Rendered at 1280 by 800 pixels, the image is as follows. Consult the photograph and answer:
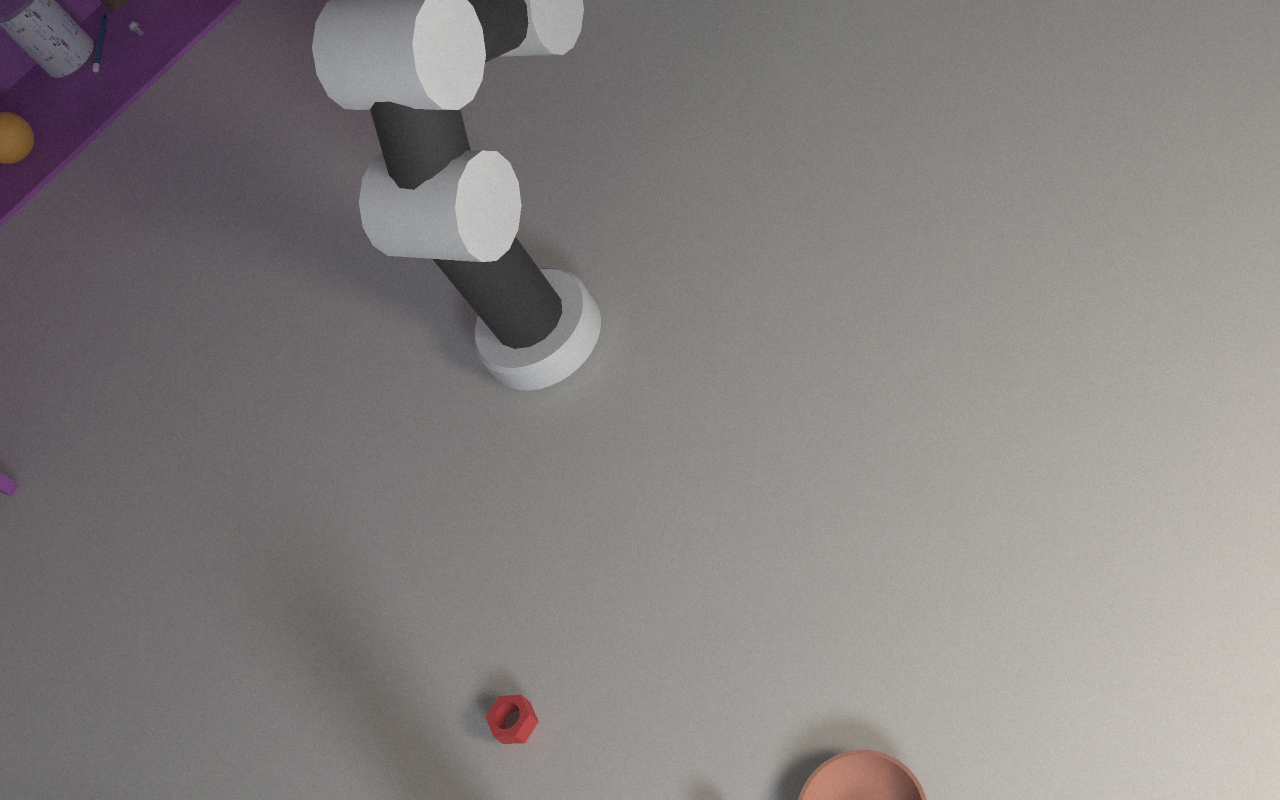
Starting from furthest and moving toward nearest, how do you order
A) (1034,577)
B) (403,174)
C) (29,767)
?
(29,767) → (403,174) → (1034,577)

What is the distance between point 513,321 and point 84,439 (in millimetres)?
539

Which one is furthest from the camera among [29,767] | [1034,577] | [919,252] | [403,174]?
[29,767]

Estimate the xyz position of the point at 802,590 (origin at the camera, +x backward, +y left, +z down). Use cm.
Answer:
(-98.7, -12.0, 14.1)

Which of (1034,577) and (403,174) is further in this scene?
(403,174)

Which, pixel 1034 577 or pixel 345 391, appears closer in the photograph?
pixel 1034 577

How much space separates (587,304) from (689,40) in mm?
348

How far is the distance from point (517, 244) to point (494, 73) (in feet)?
1.337

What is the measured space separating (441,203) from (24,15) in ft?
3.242

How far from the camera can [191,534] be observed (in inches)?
49.38

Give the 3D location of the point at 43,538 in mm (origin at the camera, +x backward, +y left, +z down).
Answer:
(-1329, 593, 138)

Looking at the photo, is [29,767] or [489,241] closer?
[489,241]

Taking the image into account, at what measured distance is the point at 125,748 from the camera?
114.9cm

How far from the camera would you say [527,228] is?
4.267 ft

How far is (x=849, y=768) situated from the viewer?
89.1 centimetres

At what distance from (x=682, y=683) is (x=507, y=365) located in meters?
0.335

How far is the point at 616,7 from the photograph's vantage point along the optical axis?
4.686 feet

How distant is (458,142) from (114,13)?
3.402 ft

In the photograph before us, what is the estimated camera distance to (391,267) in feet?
4.414

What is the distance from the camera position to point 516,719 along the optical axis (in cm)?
102.0

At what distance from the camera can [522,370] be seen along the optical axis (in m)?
1.161

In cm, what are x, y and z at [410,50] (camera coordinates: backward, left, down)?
(-94.6, 16.2, -24.7)

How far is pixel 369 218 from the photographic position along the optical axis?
1050 millimetres
